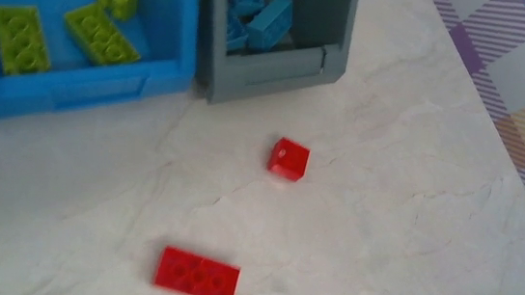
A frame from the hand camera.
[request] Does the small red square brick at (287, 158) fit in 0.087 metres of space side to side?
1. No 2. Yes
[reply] 2
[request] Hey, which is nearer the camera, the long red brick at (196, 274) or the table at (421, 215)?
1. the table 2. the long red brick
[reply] 2
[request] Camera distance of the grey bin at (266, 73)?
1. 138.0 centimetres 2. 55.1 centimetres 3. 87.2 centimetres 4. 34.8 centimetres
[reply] 4
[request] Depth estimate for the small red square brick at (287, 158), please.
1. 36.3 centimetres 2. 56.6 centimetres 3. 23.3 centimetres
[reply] 1
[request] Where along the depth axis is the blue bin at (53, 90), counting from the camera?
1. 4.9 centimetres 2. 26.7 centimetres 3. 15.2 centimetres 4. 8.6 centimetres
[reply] 2
